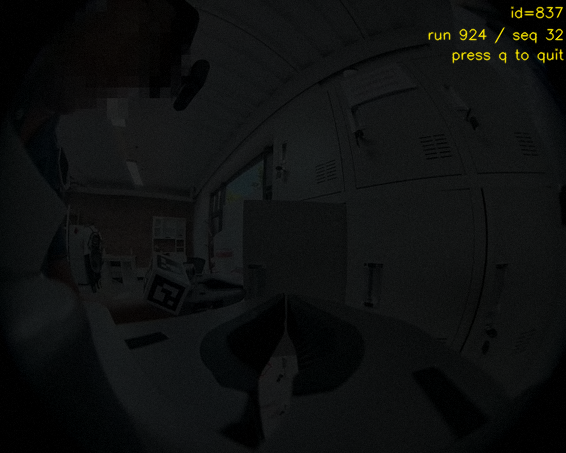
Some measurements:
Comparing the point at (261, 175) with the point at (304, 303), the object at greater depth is the point at (261, 175).
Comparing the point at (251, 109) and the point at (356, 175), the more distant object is the point at (251, 109).
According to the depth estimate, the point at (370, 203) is 29.5 cm from the camera.
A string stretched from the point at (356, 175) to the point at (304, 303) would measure 35.1 cm.
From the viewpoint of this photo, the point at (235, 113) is 146.8 cm away.
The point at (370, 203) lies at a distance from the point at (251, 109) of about 202.5 cm.
